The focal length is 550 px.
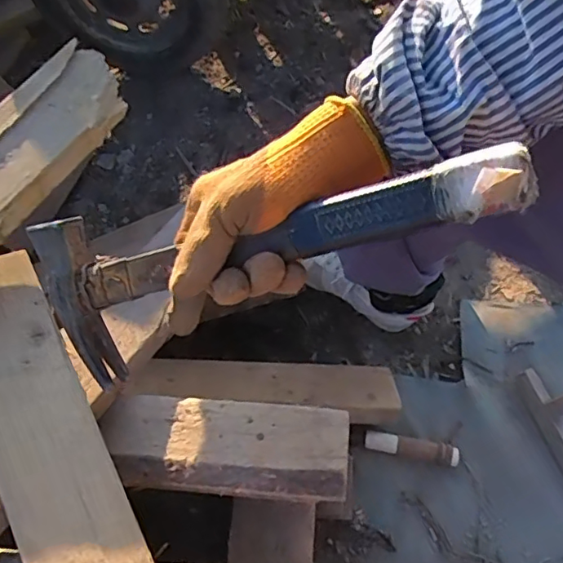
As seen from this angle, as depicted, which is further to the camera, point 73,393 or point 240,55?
point 240,55

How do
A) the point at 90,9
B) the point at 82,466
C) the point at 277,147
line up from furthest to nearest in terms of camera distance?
1. the point at 90,9
2. the point at 82,466
3. the point at 277,147

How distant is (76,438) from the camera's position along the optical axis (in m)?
0.474

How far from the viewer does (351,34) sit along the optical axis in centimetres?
115.5

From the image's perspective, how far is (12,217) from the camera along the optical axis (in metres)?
0.504

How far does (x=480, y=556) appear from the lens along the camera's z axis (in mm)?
728

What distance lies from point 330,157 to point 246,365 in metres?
0.518

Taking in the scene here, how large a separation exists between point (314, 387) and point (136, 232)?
14.85 inches

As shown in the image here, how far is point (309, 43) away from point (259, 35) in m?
0.119

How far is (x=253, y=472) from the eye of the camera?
1.743 feet

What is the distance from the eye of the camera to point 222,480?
0.531m

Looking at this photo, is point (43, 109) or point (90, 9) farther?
point (90, 9)

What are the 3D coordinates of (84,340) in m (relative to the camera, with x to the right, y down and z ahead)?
(-0.149, 0.045, 0.413)

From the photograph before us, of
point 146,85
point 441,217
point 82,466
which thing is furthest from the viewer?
point 146,85

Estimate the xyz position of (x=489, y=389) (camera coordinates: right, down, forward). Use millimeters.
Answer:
(314, 163, 823)

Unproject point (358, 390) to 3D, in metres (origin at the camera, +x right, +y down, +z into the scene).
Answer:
(0.111, 0.156, 0.784)

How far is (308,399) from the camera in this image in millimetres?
776

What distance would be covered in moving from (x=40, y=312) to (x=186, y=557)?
44.8 cm

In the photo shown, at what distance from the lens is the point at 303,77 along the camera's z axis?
1.101 m

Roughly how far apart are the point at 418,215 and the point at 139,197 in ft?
2.631

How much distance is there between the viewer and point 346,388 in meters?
0.787

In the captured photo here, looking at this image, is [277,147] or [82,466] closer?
[277,147]

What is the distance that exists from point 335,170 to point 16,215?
1.057 feet
